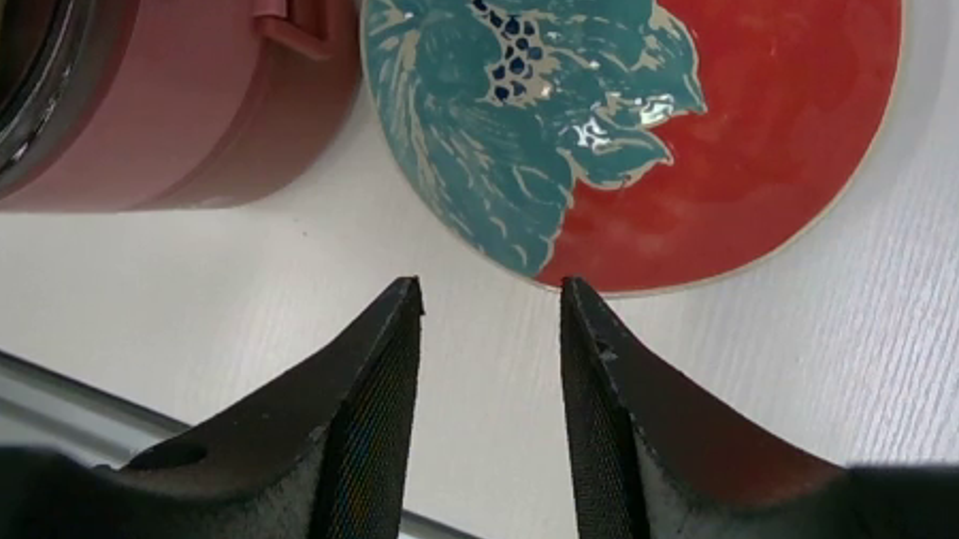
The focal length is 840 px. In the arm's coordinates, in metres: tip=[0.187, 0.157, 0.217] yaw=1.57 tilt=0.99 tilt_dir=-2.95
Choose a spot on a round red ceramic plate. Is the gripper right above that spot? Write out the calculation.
Round red ceramic plate: pixel (636, 1)
Going straight down, the gripper lands at: (617, 265)
Error right in the picture ≈ 0.007 m
Error up in the picture ≈ 0.108 m
Picture right, in the arm's axes = (cos(yaw), sin(yaw)) = (cos(1.57), sin(1.57)) = (0.001, 1.000)
Picture up, in the arm's axes = (-sin(yaw), cos(yaw)) = (-1.000, 0.001)
Move = error right × picture right + error up × picture up = 0.007 × (0.001, 1.000) + 0.108 × (-1.000, 0.001) = (-0.108, 0.007) m
Target = tip + move = (0.187, 0.157) + (-0.108, 0.007) = (0.079, 0.164) m
Length of the move = √((-0.108)² + 0.007²) = 0.108 m
Lined up (within 0.02 m)? 0.108 ≥ 0.02, so no
